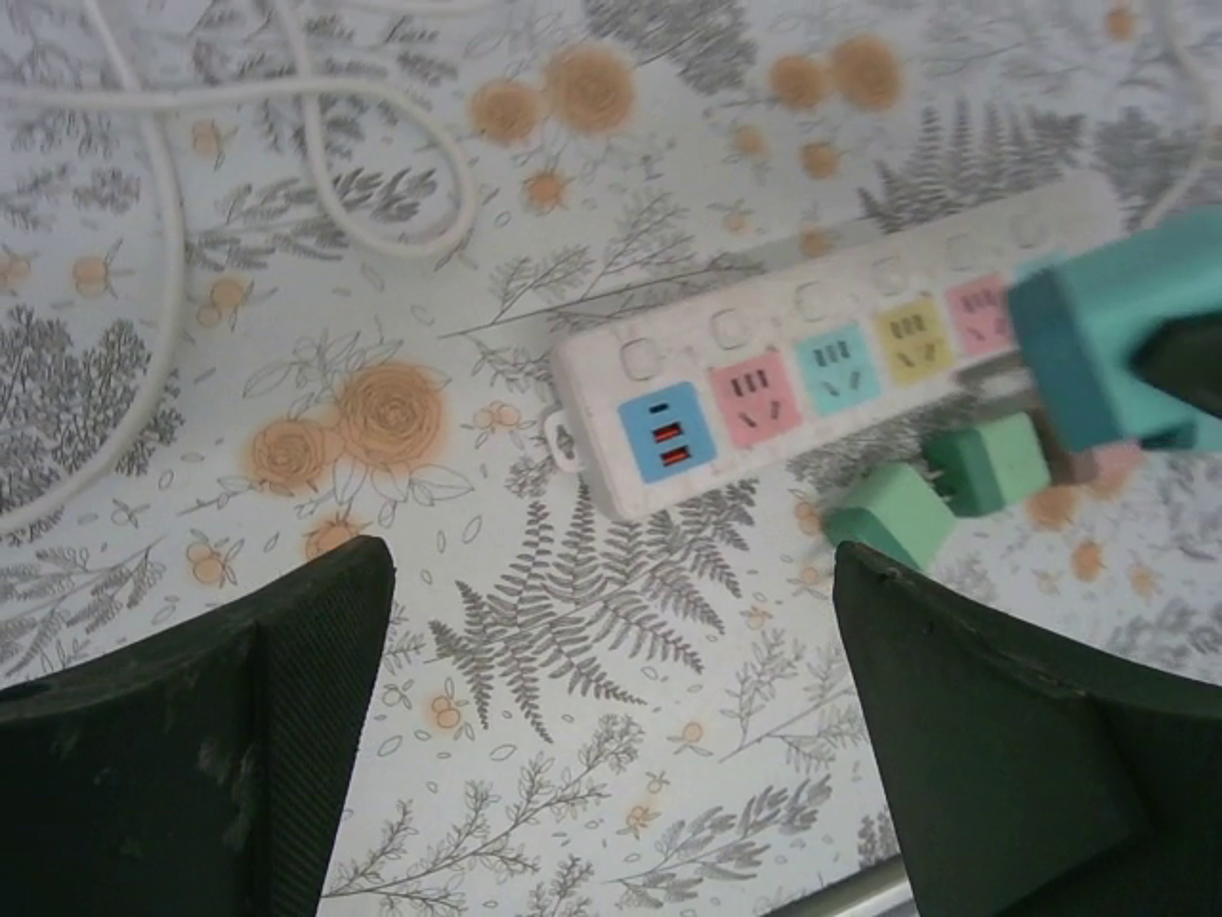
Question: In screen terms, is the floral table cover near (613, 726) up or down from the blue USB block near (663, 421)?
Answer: Down.

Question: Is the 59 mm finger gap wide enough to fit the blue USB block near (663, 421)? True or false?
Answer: True.

